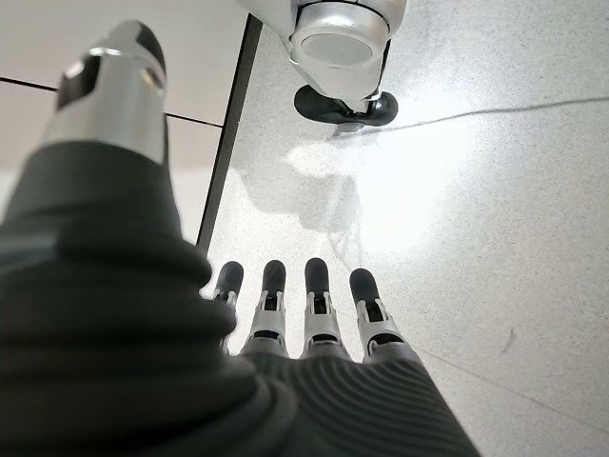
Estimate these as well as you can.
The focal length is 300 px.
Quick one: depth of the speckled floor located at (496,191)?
53.9 cm
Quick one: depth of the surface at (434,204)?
56.5 cm
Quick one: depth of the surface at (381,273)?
61.1 cm
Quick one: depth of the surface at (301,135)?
60.8 cm
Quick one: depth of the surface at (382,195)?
58.3 cm
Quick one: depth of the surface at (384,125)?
56.3 cm
